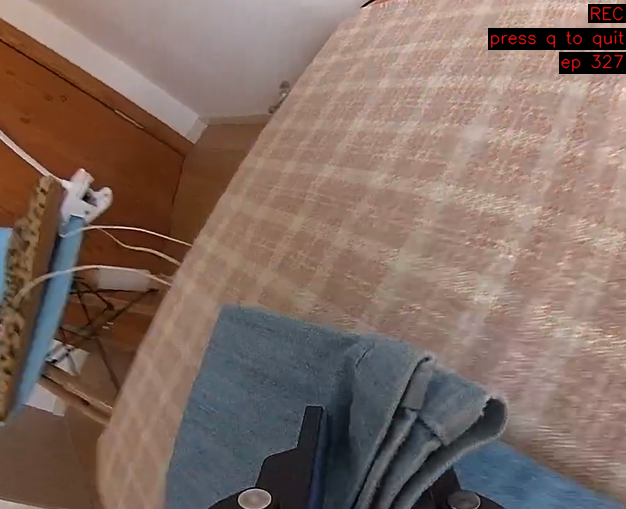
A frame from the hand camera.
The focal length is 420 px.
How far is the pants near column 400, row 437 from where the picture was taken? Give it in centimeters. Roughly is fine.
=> About 9 cm.
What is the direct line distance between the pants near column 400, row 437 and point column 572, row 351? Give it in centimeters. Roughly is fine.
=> About 8 cm.
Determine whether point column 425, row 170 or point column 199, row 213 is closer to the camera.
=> Point column 425, row 170.
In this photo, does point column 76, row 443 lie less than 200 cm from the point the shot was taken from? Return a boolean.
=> True
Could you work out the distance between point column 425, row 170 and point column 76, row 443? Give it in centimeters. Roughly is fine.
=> About 173 cm.
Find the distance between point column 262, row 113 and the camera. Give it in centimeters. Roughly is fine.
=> About 117 cm.
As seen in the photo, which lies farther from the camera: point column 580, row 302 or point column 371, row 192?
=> Point column 371, row 192.
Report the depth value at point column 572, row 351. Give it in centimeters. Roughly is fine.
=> About 13 cm.
